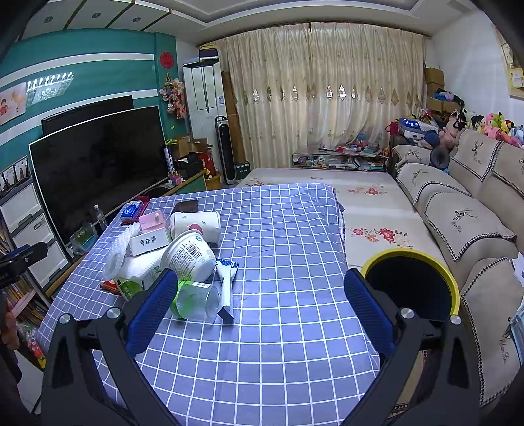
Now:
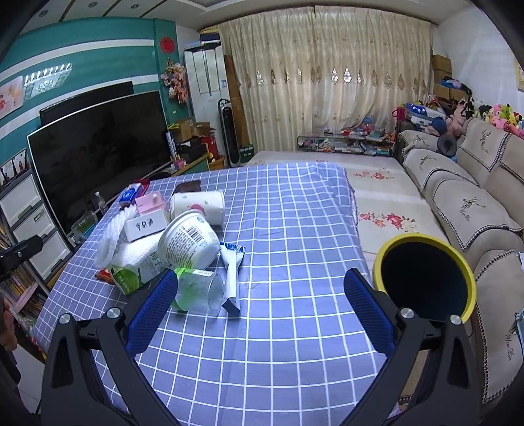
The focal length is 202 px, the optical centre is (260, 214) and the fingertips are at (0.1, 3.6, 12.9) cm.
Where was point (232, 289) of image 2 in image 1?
[226, 300]
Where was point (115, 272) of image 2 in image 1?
[121, 283]
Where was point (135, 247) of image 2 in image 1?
[140, 261]
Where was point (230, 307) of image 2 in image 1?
[225, 315]
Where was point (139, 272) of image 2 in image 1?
[142, 284]
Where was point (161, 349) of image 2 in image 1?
[163, 351]
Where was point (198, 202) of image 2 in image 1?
[197, 222]
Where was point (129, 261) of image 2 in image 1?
[135, 273]
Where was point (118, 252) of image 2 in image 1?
[123, 265]
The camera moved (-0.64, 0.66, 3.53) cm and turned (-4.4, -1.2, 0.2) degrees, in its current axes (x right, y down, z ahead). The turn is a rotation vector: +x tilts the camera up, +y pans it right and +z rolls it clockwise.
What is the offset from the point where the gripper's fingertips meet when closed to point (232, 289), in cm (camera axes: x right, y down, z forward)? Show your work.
Match in image 1: (226, 300)
Lens distortion: small
Corrected for the turn = (226, 300) rotated by (4.4, 1.2, -0.2) degrees = (232, 282)
Shift in y = 282 - 289 = -7 px, too small to triangulate
Depth ≈ 20.0 cm
Right of the camera ≈ -2.9 cm
Down from the camera ≈ 7.9 cm
Offset = (right, down, depth) - fingertips = (-2.9, 7.9, 20.0) - (0.1, 3.6, 12.9) = (-3.0, 4.3, 7.1) cm
Is that point where the fingertips would close? no
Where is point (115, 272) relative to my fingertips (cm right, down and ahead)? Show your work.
Match in image 1: (121, 283)
Lens distortion: significant, but it mostly cancels in the depth
Corrected for the turn = (121, 283) rotated by (4.4, 1.2, -0.2) degrees = (130, 266)
Shift in x = 130 - 115 = 15 px
Pixels from centre = 130 - 260 = -130 px
Depth = (focal length × move right - pixels from centre × move ahead) / shift = (202 × (-0.64) - (-130) × 3.53) / 15 = (-129.28 - (-458.9)) / 15 = 329.62 / 15 = 22.0 cm
Right of the camera ≈ -20.3 cm
Down from the camera ≈ 8.0 cm
Offset = (right, down, depth) - fingertips = (-20.3, 8.0, 22.0) - (0.1, 3.6, 12.9) = (-20.4, 4.4, 9.1) cm
Is that point where the fingertips would close? no
